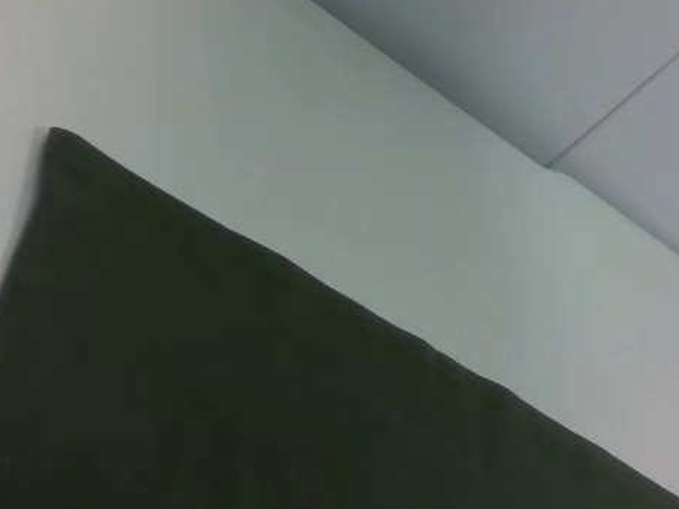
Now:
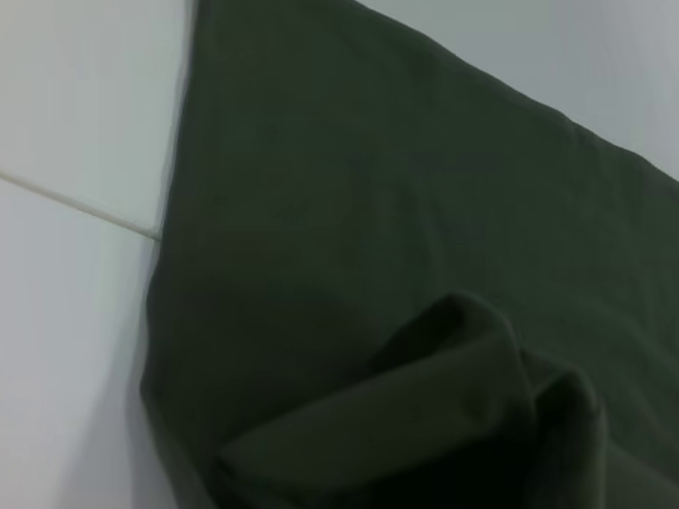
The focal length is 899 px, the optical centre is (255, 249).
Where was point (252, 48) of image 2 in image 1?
[79, 271]
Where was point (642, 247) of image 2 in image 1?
[492, 494]
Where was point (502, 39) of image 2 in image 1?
[374, 260]
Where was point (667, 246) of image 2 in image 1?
[522, 492]
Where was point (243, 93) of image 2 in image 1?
[55, 321]
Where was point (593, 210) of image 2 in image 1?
[442, 451]
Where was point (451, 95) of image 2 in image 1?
[303, 321]
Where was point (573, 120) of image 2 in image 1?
[438, 348]
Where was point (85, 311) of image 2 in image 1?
out of view
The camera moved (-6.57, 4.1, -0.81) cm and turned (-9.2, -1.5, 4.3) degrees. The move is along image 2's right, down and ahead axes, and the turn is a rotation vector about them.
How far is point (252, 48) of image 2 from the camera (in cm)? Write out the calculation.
In image 1: (79, 271)
Lens distortion: small
With the camera's turn undone = (79, 271) rotated by (9.2, 1.5, -4.3) degrees = (99, 139)
Shift in x = 99 - 252 = -153 px
Pixels from centre = 99 - 255 = -156 px
Depth = (focal length · move right - pixels from centre · move ahead) / shift = (899 · (-6.57) - (-156) · (-0.81)) / (-153) = (-5906.43 - 126.36) / (-153) = -6032.79 / (-153) = 39.4 cm
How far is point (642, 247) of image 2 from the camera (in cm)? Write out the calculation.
In image 1: (492, 494)
Lens distortion: small
With the camera's turn undone = (492, 494) rotated by (9.2, 1.5, -4.3) degrees = (522, 327)
Shift in x = 522 - 642 = -120 px
Pixels from centre = 522 - 255 = 267 px
Depth = (focal length · move right - pixels from centre · move ahead) / shift = (899 · (-6.57) - 267 · (-0.81)) / (-120) = (-5906.43 - (-216.27)) / (-120) = -5690.16 / (-120) = 47.4 cm
